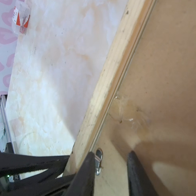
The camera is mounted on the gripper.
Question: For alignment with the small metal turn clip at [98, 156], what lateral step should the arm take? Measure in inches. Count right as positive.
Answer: -0.4

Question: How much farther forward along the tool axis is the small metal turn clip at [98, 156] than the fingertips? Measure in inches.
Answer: 0.7

